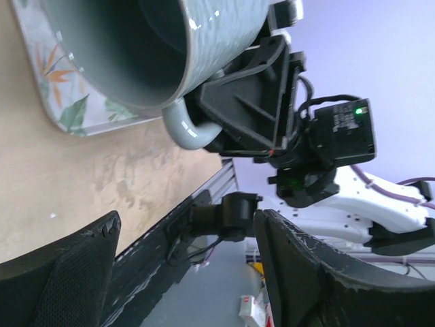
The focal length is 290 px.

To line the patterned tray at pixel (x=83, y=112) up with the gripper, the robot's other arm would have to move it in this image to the right.
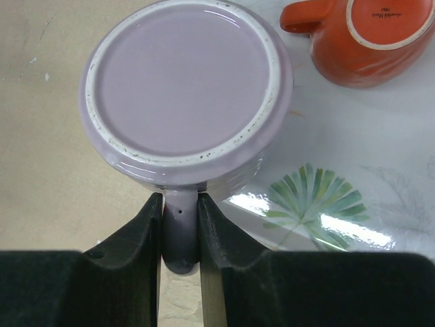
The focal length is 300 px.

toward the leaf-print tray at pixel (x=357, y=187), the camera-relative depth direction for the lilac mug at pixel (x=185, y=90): farther
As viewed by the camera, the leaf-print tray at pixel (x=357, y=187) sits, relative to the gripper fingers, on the right.
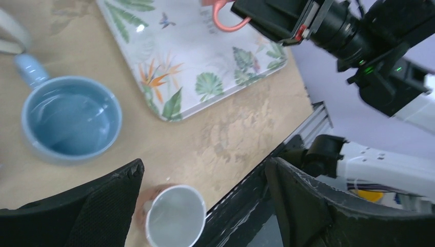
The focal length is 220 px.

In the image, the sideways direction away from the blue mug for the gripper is right.
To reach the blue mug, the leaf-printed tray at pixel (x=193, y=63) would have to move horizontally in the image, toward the left.
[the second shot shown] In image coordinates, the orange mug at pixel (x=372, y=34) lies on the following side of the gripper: right.
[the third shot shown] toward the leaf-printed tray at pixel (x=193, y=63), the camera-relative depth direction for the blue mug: farther
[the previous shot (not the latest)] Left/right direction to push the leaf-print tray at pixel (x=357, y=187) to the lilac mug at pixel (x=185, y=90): left.
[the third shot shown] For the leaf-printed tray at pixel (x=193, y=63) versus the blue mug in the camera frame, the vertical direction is up.
